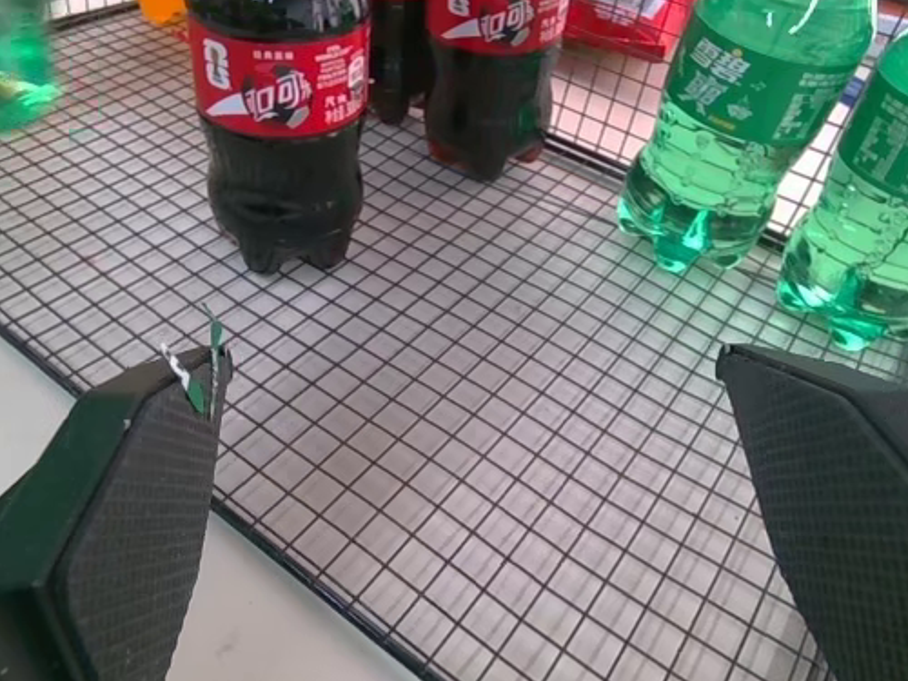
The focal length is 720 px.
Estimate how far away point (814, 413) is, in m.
0.078
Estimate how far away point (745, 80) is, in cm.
25.2
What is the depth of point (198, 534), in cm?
8.8
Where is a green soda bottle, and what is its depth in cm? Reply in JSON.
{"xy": [774, 42], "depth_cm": 24.3}
